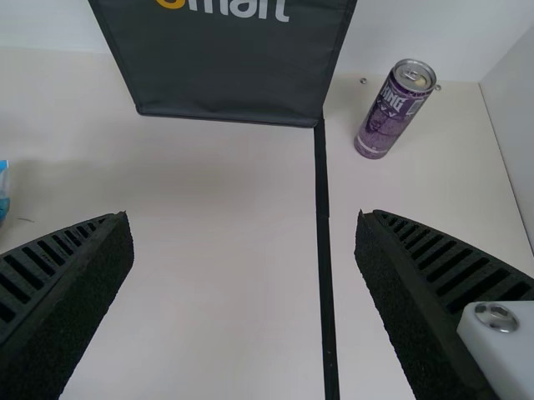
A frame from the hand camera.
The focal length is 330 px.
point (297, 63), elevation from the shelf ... 4.7 inches
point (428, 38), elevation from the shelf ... 3.1 inches
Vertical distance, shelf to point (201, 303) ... 0.0 inches
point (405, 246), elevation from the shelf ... 13.7 inches
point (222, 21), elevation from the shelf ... 6.7 inches
